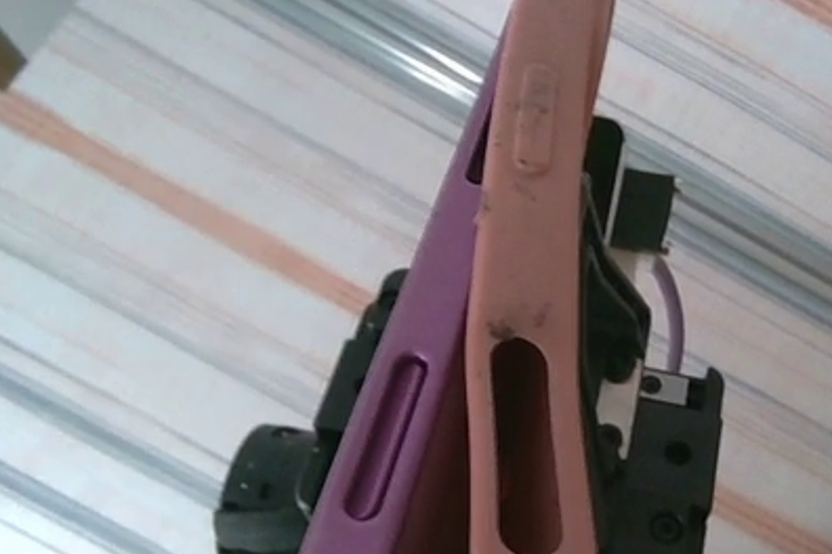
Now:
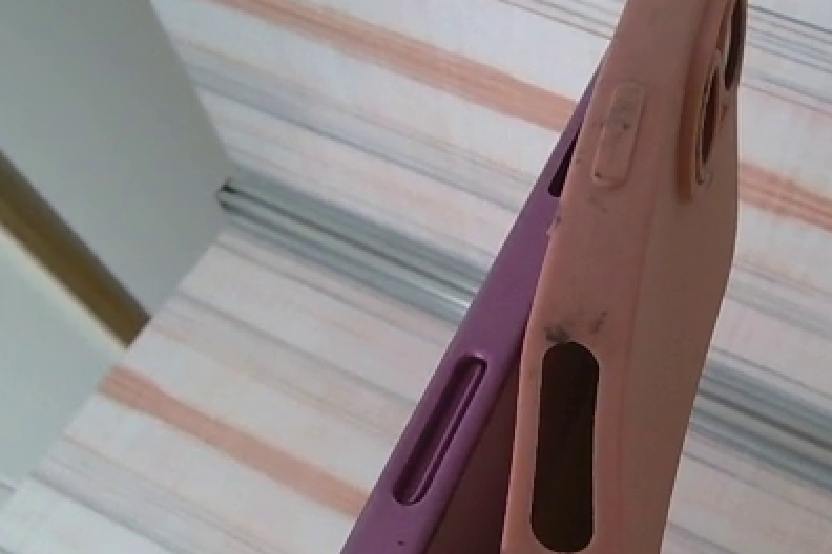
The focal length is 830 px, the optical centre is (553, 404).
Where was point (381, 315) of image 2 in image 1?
[311, 61]
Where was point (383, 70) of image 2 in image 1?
out of view
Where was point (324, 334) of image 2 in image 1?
[249, 76]
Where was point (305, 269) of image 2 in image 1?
out of view
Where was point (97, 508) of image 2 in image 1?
[2, 246]
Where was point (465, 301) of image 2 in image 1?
[404, 54]
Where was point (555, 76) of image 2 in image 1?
out of view
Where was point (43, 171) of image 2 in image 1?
out of view
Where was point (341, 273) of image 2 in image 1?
[266, 8]
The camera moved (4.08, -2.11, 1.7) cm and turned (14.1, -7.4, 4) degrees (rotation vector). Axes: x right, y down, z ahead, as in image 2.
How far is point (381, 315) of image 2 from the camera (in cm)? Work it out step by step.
In image 1: (311, 61)
Lens distortion: small
Corrected for the turn = (311, 61) rotated by (-14.1, 7.4, -4) degrees = (421, 301)
Disparity in x = 421 - 381 = 40 px
Pixels from centre = 421 - 553 = -132 px
Depth = (focal length * move right - pixels from centre * move ahead) / disparity = (830 * 4.08 - (-132) * 1.7) / 40 = (3386.4 - (-224.4)) / 40 = 3610.8 / 40 = 90.3 cm
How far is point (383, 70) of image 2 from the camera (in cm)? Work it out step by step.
In image 1: out of view, so can't triangulate
Estimated depth ≈ 67.4 cm
